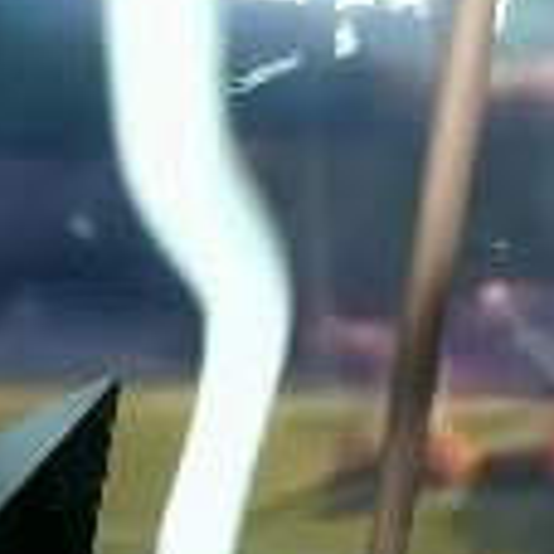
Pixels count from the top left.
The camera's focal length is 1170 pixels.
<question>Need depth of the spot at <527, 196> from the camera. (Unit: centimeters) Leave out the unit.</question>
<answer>21.4</answer>
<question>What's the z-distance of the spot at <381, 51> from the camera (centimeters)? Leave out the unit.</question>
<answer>20.6</answer>
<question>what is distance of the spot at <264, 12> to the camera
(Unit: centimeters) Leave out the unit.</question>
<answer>20.5</answer>
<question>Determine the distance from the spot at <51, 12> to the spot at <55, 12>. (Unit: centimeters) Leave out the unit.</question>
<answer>0.1</answer>
